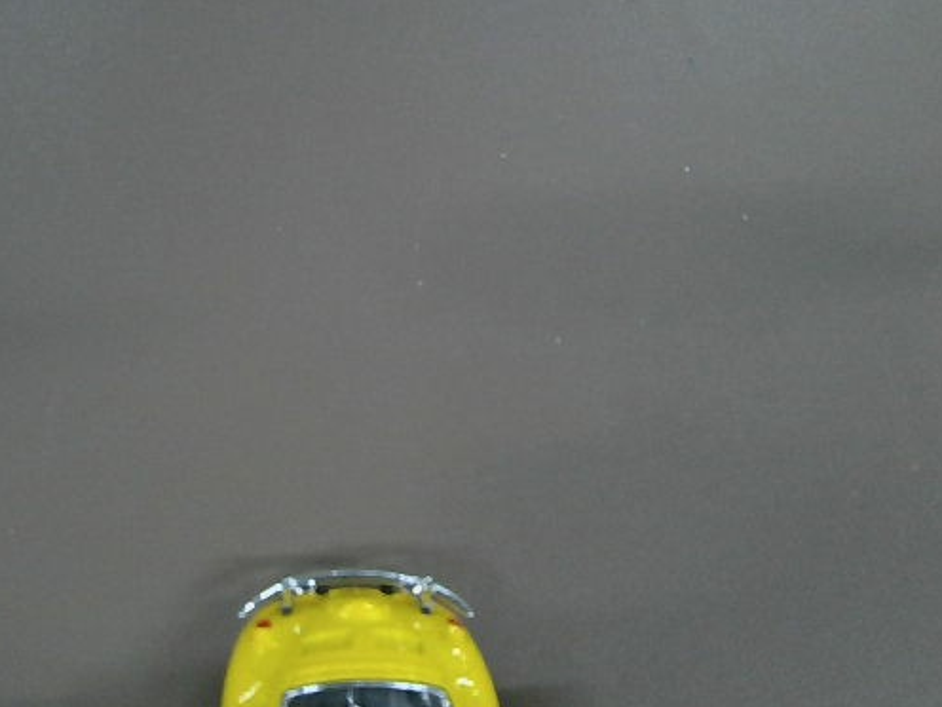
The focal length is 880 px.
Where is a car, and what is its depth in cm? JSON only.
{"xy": [348, 654], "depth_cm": 14.5}
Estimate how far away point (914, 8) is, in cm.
23.9
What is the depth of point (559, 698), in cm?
16.2
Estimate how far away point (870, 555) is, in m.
0.177
